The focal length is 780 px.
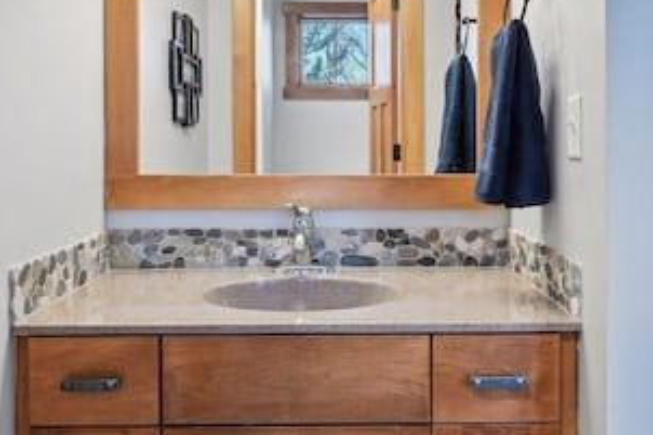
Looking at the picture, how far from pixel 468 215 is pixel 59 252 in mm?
1016

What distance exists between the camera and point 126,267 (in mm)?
2086

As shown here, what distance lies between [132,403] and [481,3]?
129 cm

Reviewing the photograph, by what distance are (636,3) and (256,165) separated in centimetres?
108

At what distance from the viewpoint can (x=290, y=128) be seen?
2.10 metres

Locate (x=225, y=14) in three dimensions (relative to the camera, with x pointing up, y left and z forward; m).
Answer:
(0.57, 0.28, 2.14)

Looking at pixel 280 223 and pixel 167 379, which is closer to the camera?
pixel 167 379

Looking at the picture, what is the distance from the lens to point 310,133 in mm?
2100

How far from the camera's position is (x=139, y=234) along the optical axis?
2077mm

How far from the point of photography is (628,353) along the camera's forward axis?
4.58ft

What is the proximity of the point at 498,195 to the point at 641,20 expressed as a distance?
50 cm

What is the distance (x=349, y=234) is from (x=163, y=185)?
505 millimetres

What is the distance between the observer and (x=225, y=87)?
84.1 inches

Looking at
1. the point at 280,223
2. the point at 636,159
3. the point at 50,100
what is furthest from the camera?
the point at 280,223

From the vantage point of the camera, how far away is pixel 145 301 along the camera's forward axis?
171 centimetres

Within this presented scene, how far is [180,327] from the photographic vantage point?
60.6 inches

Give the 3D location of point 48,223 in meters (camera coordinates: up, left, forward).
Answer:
(-0.01, 0.59, 1.69)

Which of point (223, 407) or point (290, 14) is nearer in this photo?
point (223, 407)

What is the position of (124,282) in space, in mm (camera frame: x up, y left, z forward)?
(-153, 489, 1939)

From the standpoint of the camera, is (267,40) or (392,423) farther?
(267,40)

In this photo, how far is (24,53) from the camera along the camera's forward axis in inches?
60.4

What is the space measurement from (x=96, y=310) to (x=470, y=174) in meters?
1.00

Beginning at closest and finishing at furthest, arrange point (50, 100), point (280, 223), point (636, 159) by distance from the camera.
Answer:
point (636, 159) → point (50, 100) → point (280, 223)
